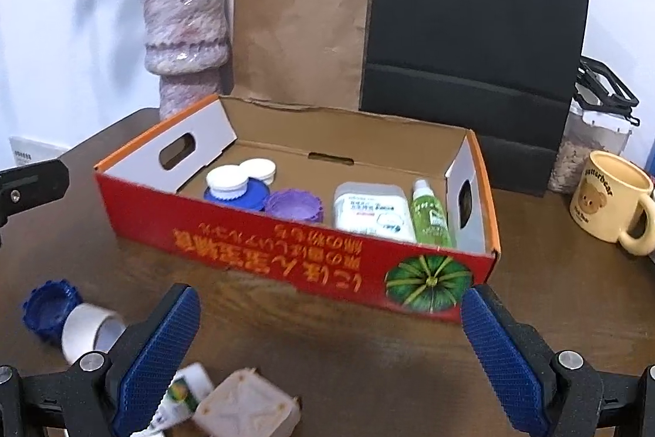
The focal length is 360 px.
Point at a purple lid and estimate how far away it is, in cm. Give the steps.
Pixel: (289, 203)
Edges: (267, 201), (323, 209)
Size in the image = sqrt((323 - 267)**2 + (209 - 201)**2) = 57 px
Real size ~ 5.2 cm
Distance = focal length * real size / size in the image = 360 * 5.2 / 57 = 32.8 cm
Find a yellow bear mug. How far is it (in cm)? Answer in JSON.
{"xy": [612, 195], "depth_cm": 30.6}
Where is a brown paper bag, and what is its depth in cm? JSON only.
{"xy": [299, 7], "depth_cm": 42.8}
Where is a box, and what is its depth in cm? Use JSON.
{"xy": [224, 134], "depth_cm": 45.0}
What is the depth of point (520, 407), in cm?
6.4
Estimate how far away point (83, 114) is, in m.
0.70
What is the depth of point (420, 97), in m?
0.40
